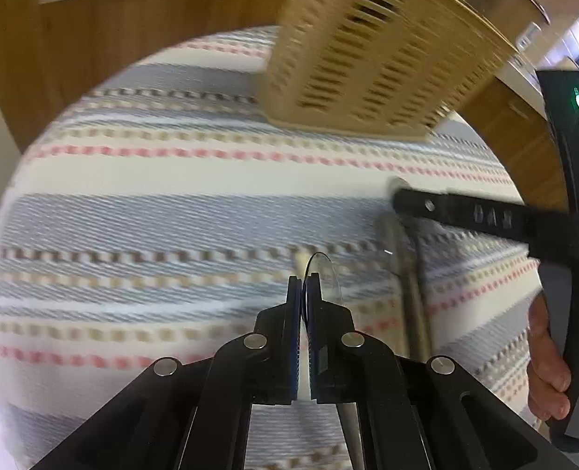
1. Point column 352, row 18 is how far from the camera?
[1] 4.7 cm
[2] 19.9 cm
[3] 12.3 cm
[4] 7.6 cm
[3] 12.3 cm
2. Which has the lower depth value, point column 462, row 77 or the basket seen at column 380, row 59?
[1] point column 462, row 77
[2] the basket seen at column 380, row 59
[2] the basket seen at column 380, row 59
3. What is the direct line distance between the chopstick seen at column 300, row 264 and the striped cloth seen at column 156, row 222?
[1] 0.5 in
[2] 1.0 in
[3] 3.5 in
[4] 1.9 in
[3] 3.5 in
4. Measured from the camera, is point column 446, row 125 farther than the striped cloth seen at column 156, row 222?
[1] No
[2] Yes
[2] Yes
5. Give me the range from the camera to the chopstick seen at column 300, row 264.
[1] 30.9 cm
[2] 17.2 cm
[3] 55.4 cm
[2] 17.2 cm
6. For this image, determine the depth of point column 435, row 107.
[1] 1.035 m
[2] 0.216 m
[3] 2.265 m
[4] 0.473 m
[2] 0.216 m
